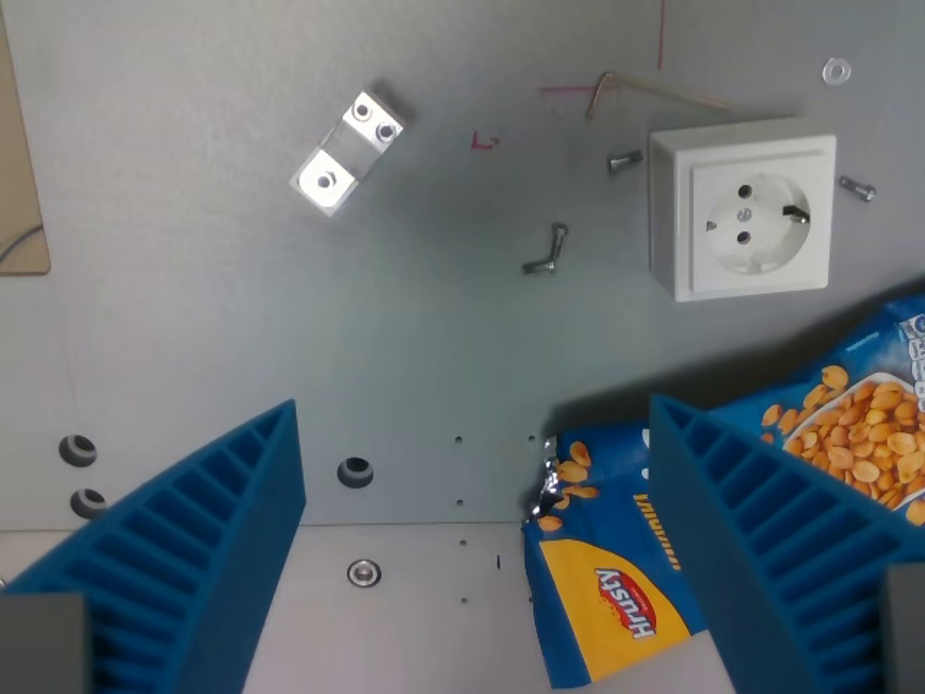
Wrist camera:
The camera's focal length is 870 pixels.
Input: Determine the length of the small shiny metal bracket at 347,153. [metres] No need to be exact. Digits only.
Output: 0.05
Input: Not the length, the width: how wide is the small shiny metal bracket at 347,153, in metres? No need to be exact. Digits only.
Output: 0.02
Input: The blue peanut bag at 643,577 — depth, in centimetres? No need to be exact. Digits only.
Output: 44
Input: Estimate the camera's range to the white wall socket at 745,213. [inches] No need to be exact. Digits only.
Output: 14
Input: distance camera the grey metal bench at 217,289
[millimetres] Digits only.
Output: 423
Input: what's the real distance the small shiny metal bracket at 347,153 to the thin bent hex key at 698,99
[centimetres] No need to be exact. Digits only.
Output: 16
